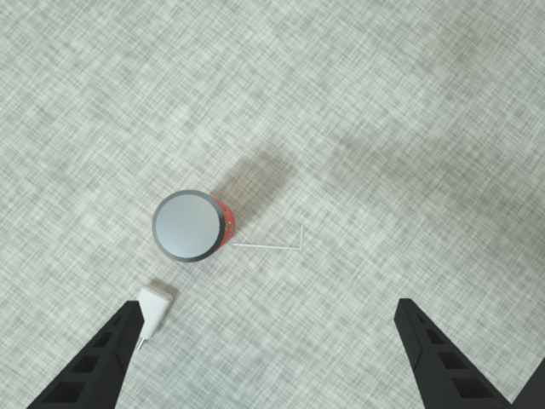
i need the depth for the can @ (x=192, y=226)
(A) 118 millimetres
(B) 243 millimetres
(B) 243 millimetres
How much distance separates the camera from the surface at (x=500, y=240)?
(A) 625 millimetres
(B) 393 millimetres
(B) 393 millimetres
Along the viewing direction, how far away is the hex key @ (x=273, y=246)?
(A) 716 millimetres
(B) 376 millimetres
(B) 376 millimetres
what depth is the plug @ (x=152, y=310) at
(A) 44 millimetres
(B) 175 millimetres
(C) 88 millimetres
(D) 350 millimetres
(D) 350 millimetres
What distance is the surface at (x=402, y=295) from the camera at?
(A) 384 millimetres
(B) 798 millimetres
(A) 384 millimetres
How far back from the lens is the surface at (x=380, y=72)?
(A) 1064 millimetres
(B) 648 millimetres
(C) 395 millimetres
(C) 395 millimetres
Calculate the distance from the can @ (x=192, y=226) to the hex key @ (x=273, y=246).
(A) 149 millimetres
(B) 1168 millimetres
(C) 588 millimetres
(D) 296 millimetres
(A) 149 millimetres
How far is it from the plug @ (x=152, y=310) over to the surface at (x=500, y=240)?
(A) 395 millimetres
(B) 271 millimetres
(A) 395 millimetres
